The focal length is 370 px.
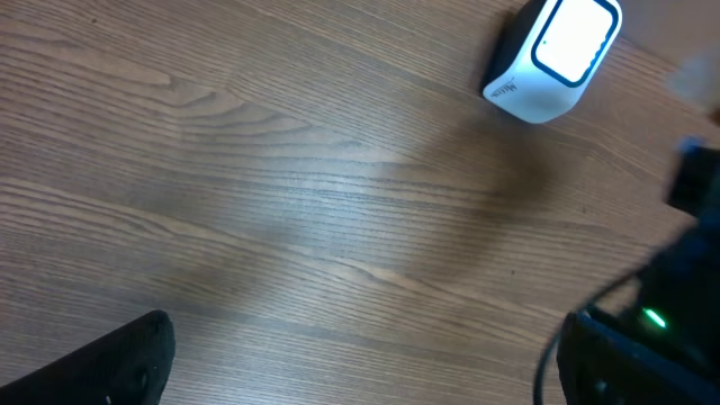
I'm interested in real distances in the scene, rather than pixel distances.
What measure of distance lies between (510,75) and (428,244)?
0.644ft

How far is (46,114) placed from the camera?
301 mm

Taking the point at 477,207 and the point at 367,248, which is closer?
the point at 367,248

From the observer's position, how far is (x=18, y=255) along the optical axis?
11.57 inches

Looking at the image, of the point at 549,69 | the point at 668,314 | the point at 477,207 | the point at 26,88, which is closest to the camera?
the point at 668,314

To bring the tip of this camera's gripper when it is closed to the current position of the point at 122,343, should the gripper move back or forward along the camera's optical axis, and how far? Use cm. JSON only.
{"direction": "back", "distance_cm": 2.3}

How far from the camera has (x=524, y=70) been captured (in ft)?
1.21

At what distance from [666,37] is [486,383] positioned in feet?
1.76

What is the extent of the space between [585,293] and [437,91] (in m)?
0.32

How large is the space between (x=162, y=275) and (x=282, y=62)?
0.23 m

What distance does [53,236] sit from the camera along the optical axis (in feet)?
0.99

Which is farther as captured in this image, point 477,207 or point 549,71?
point 477,207

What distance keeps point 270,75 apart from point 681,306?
35.3cm

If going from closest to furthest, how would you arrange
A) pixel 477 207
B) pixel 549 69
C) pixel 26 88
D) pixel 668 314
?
pixel 668 314 → pixel 26 88 → pixel 549 69 → pixel 477 207

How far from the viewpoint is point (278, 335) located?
353 mm

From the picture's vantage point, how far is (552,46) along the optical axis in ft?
1.20

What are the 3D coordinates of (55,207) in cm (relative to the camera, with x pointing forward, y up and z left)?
(30.2, -0.3, 25.6)

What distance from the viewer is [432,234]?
40.3cm

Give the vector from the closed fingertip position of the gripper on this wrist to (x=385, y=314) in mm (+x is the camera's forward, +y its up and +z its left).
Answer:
(290, -83, -25)

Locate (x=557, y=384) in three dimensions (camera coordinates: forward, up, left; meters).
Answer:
(0.086, -0.043, -0.046)

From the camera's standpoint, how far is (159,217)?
12.76 inches

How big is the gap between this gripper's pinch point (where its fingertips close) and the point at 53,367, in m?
0.06

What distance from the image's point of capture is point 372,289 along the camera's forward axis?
0.38 m

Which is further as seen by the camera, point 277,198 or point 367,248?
point 367,248

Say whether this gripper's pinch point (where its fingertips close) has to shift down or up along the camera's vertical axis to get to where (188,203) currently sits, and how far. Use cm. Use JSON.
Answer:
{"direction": "up", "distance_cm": 3.4}

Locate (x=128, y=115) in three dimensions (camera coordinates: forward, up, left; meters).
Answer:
(0.318, 0.078, 0.206)

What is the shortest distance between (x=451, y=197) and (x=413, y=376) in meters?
0.20
